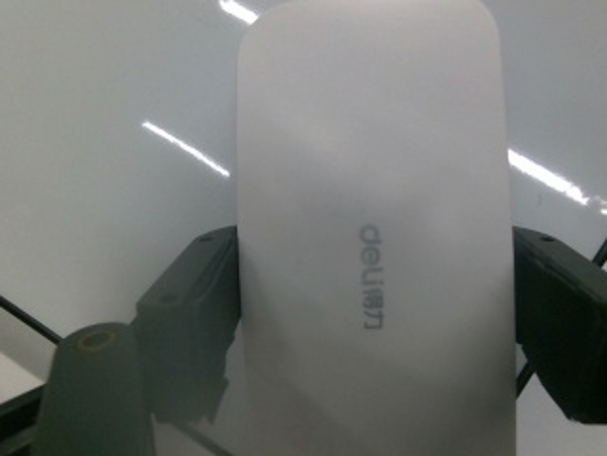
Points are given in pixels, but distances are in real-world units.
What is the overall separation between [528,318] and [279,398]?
0.180 feet

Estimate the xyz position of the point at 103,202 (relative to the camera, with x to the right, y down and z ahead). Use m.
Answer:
(-0.063, -0.008, 0.134)

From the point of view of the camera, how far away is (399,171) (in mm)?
84

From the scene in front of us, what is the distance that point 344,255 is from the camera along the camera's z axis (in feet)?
0.279

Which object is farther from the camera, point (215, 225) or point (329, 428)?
point (215, 225)

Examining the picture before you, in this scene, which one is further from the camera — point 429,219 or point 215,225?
point 215,225

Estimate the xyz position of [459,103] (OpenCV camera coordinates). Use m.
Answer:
(0.033, -0.026, 0.084)

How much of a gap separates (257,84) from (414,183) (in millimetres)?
40

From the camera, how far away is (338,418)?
8.6cm

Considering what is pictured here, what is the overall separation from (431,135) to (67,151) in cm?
11.5

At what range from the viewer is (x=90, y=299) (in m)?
0.134

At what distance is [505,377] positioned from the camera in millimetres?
84

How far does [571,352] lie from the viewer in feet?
0.226

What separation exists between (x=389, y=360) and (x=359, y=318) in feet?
0.035

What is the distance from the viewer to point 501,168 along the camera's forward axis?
0.083 m

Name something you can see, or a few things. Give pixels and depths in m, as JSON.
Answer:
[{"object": "eraser", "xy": [372, 236], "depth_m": 0.084}]

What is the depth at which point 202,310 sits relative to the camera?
0.072 meters

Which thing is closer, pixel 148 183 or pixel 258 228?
pixel 258 228
